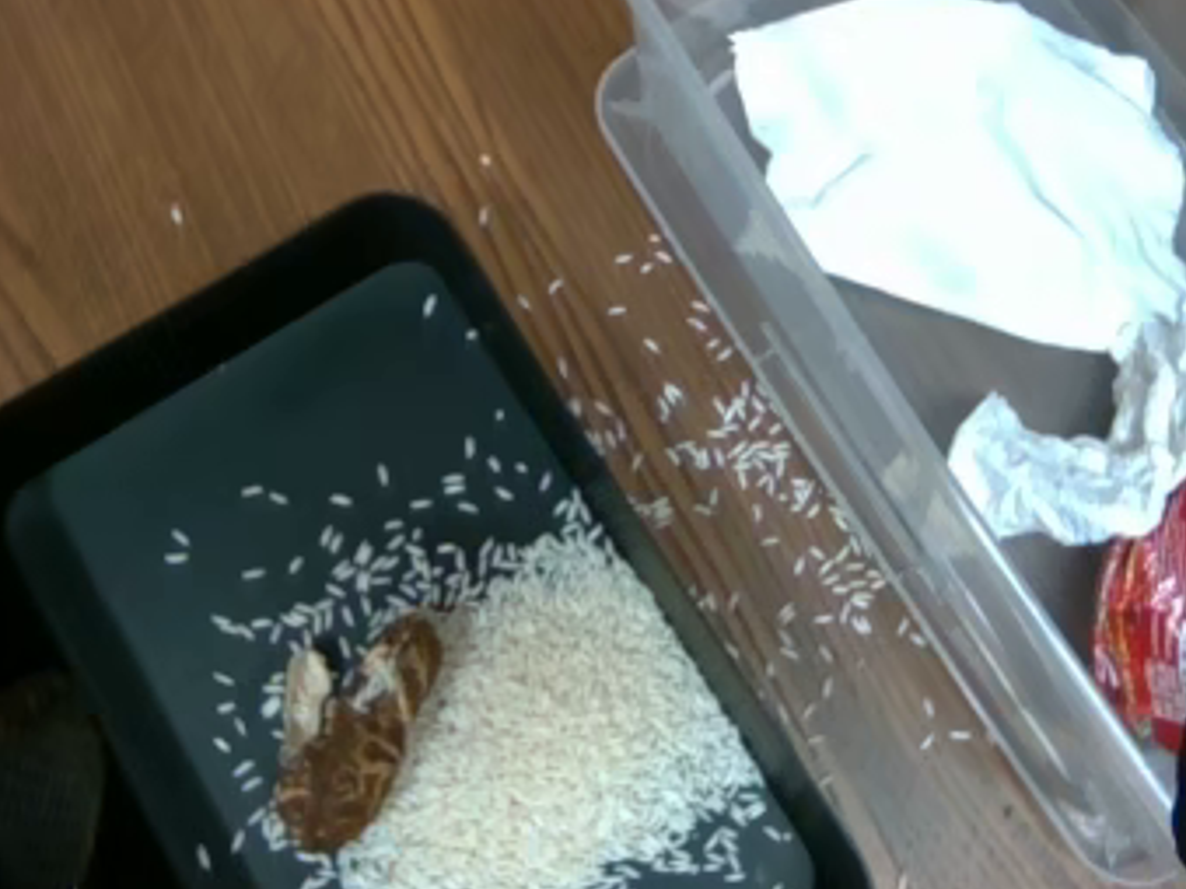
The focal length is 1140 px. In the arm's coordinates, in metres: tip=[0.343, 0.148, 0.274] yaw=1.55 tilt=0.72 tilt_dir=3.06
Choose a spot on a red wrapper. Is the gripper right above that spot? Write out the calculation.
Red wrapper: pixel (1173, 635)
Where the gripper would land: (591, 670)
Gap right in the picture ≈ 0.184 m
Gap up in the picture ≈ 0.013 m
Picture right, in the arm's axes = (cos(yaw), sin(yaw)) = (cos(1.55), sin(1.55)) = (0.021, 1.000)
Picture up, in the arm's axes = (-sin(yaw), cos(yaw)) = (-1.000, 0.021)
Move = gap right × picture right + gap up × picture up = 0.184 × (0.021, 1.000) + 0.013 × (-1.000, 0.021) = (-0.009, 0.184) m
New position = tip + move = (0.343, 0.148) + (-0.009, 0.184) = (0.334, 0.332) m
Distance to move = √((-0.009)² + 0.184²) = 0.184 m
Lined up (within 0.02 m)? 0.184 ≥ 0.02, so no
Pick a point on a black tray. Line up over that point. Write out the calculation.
Black tray: pixel (208, 411)
Where the gripper would land: (591, 670)
Gap right in the picture ≈ -0.131 m
Gap up in the picture ≈ 0.082 m
Picture right, in the arm's axes = (cos(yaw), sin(yaw)) = (cos(1.55), sin(1.55)) = (0.021, 1.000)
Picture up, in the arm's axes = (-sin(yaw), cos(yaw)) = (-1.000, 0.021)
Move = gap right × picture right + gap up × picture up = -0.131 × (0.021, 1.000) + 0.082 × (-1.000, 0.021) = (-0.085, -0.129) m
New position = tip + move = (0.343, 0.148) + (-0.085, -0.129) = (0.258, 0.019) m
Distance to move = √((-0.085)² + (-0.129)²) = 0.154 m
Lined up before moving (within 0.02 m)? 0.154 ≥ 0.02, so no
